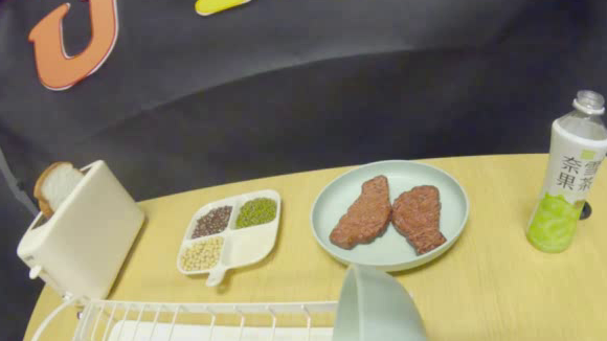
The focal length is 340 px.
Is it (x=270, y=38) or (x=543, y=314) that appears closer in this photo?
(x=543, y=314)

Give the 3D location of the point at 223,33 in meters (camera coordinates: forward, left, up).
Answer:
(0.566, 0.167, 0.298)

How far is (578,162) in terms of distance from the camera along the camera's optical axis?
0.243m

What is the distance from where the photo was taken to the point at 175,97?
639mm

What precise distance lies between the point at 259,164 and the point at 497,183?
46.3 cm

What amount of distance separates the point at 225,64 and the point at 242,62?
3.3 centimetres

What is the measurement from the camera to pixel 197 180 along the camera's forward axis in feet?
2.453

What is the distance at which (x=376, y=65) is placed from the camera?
569 millimetres

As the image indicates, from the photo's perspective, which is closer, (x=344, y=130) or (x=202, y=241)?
(x=202, y=241)

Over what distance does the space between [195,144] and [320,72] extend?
0.305 metres

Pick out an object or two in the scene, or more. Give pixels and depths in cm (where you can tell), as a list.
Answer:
- green-labelled bottle (567,176): 25.8 cm
- white toaster (84,229)

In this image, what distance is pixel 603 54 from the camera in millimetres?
443

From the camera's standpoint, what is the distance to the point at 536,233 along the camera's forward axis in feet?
1.058

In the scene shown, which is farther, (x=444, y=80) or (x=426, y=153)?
(x=426, y=153)

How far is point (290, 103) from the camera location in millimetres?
629

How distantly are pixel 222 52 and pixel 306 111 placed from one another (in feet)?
0.709

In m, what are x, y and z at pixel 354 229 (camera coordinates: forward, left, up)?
(0.429, -0.066, -0.088)

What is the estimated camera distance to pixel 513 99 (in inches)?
21.83
